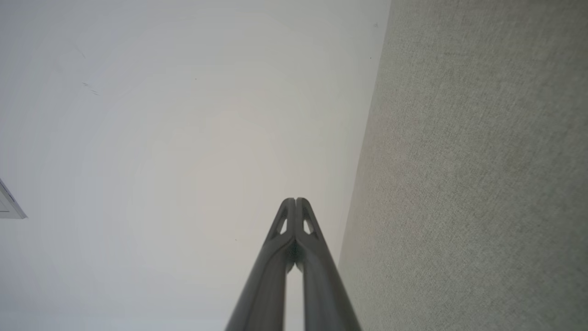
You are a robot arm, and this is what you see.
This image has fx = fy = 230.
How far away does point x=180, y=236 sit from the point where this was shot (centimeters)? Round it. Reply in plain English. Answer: The camera is separated from point x=180, y=236 by 64 centimeters.
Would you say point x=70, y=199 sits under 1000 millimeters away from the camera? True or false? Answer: True.
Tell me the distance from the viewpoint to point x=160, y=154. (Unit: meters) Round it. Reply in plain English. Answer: The distance between the lens and point x=160, y=154 is 0.54 meters.
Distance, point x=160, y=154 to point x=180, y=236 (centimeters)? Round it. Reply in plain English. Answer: Point x=180, y=236 lies at a distance from point x=160, y=154 of about 24 centimeters.
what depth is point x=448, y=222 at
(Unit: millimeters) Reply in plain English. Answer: Point x=448, y=222 sits 169 millimeters from the camera.
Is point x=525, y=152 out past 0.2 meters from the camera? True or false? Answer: False.
